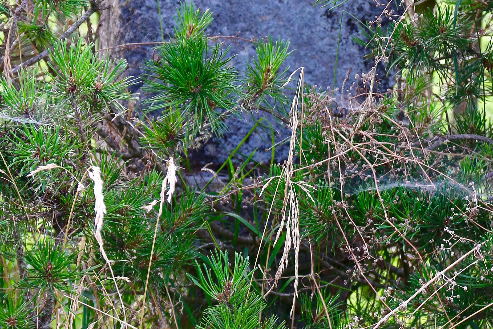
**Question:** Can you estimate how far the brown branch at <478, 139> is from the dark stained stone at <242, 22>?
**Answer:** In the real scene, the dark stained stone at <242, 22> and the brown branch at <478, 139> are separated by 0.60 m, point to point.

